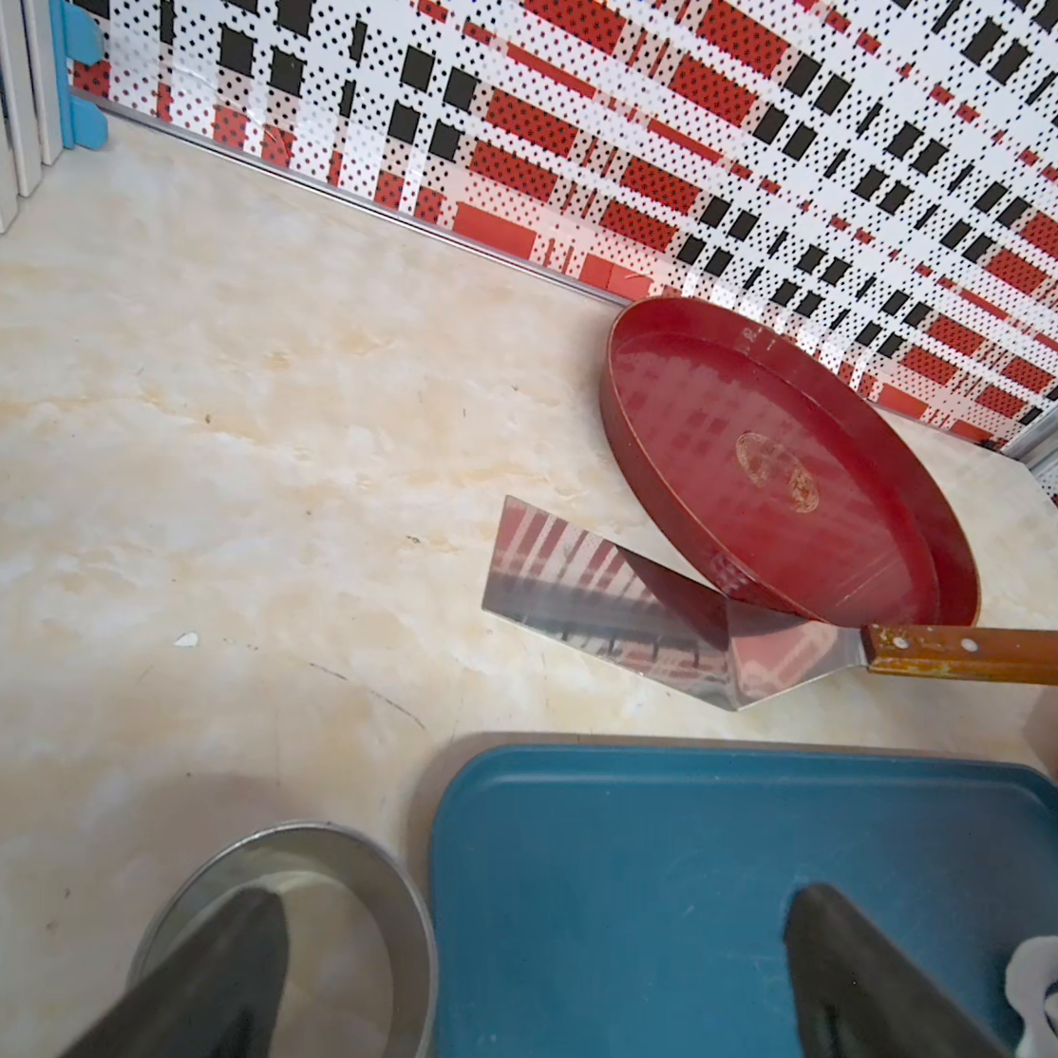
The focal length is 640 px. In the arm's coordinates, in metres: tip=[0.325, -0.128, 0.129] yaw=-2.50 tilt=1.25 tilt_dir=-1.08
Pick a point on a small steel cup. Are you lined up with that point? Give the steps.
Small steel cup: at (402, 976)
Going straight down, the gripper lands at: (354, 1044)
Offset right in the picture ~ 0.009 m
Offset up in the picture ~ 0.013 m
Picture right, in the arm's axes = (cos(yaw), sin(yaw)) = (cos(-2.50), sin(-2.50)) = (-0.801, -0.598)
Picture up, in the arm's axes = (-sin(yaw), cos(yaw)) = (0.598, -0.801)
Move = offset right * picture right + offset up * picture up = 0.009 * (-0.801, -0.598) + 0.013 * (0.598, -0.801) = (0.001, -0.016) m
Target = tip + move = (0.325, -0.128) + (0.001, -0.016) = (0.326, -0.144) m
Distance to move = sqrt(0.001**2 + (-0.016)**2) = 0.016 m
Lined up (within 0.02 m)? 0.016 < 0.02, so yes
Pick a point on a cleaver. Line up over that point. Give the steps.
Cleaver: at (615, 601)
Going straight down, the gripper lands at: (354, 1044)
Offset right in the picture ~ 0.096 m
Offset up in the picture ~ 0.172 m
Picture right, in the arm's axes = (cos(yaw), sin(yaw)) = (cos(-2.50), sin(-2.50)) = (-0.801, -0.598)
Picture up, in the arm's axes = (-sin(yaw), cos(yaw)) = (0.598, -0.801)
Move = offset right * picture right + offset up * picture up = 0.096 * (-0.801, -0.598) + 0.172 * (0.598, -0.801) = (0.026, -0.195) m
Target = tip + move = (0.325, -0.128) + (0.026, -0.195) = (0.351, -0.323) m
Distance to move = sqrt(0.026**2 + (-0.195)**2) = 0.197 m
Lined up before the move (within 0.02 m)? 0.197 >= 0.02, so no
